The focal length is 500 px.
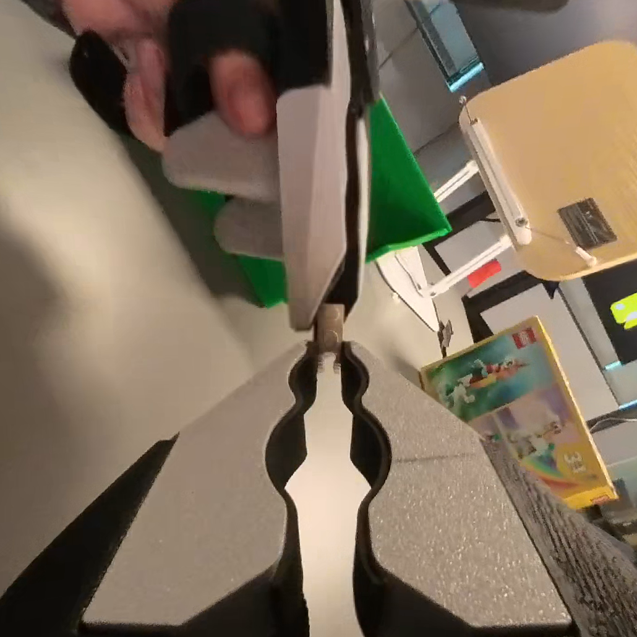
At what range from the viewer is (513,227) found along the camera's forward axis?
23.79 inches

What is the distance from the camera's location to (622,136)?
2.090ft

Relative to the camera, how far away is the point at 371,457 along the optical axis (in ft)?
0.320

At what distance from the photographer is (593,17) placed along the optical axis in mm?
1401

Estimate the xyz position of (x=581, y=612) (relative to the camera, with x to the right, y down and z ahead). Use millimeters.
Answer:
(35, 39, 59)

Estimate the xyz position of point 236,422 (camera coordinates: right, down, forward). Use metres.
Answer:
(-0.017, 0.022, 0.100)

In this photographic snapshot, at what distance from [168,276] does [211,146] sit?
0.148m

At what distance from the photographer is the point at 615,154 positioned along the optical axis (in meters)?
0.626

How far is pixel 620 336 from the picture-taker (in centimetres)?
208.0

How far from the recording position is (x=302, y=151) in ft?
0.477

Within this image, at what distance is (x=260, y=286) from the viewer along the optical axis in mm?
358

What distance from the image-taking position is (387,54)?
284.2cm

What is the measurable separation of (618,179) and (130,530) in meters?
0.682

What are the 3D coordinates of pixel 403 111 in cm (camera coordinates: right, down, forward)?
(48.7, -113.1, 300.5)

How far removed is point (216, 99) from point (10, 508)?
151 mm
